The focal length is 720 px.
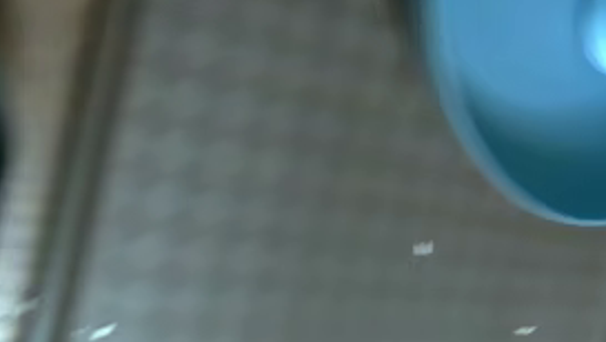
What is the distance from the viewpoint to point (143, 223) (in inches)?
9.73

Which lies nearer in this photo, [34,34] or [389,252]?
[34,34]

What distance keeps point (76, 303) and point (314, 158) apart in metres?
0.095

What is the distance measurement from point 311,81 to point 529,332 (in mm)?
175

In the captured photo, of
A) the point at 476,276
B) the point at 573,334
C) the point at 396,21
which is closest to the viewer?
the point at 396,21

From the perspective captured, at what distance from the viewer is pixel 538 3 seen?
0.969ft

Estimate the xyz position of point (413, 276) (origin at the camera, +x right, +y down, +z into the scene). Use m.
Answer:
(0.048, 0.045, 0.304)

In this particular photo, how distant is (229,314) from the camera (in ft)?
0.884

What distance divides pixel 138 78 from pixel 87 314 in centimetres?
7.9

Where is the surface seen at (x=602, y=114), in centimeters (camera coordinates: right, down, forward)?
(13.8, -2.6, 31.9)

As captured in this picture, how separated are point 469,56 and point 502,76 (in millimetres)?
21

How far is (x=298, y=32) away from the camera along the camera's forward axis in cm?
25.5

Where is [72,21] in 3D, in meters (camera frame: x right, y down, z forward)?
(-0.068, -0.045, 0.223)

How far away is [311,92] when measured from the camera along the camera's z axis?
0.262 m

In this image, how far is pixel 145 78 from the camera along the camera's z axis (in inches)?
9.28

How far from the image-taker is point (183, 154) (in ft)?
0.810

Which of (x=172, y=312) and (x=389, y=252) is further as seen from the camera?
(x=389, y=252)

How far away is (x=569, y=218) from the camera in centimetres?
26.5

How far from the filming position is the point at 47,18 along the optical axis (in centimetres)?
22.0

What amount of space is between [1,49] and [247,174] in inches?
3.45

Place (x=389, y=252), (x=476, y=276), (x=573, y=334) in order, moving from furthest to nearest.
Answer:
(x=573, y=334), (x=476, y=276), (x=389, y=252)

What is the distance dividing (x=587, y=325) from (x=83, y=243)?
256 mm
